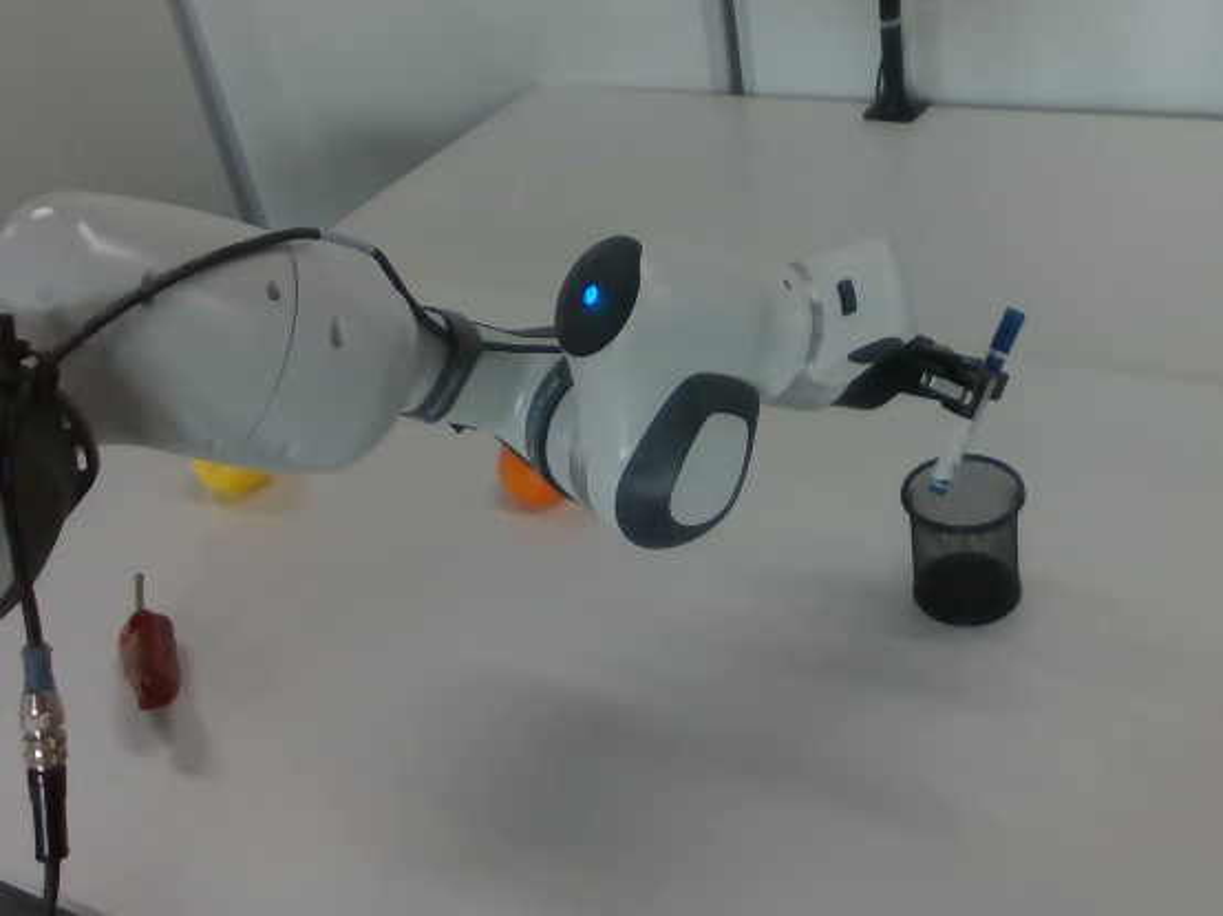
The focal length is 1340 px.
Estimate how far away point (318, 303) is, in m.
0.586
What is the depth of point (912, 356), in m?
0.849
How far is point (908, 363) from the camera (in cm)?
84.8
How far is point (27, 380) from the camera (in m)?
0.507
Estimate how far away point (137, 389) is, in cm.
55.5
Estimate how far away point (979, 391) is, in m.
0.859
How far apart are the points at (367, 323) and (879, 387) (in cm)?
35.5
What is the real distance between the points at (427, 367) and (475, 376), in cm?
3.7
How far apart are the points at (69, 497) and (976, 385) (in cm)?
53.9
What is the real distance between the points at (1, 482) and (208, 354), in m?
0.102
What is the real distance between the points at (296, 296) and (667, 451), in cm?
22.6
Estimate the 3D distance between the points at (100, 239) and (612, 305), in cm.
25.7
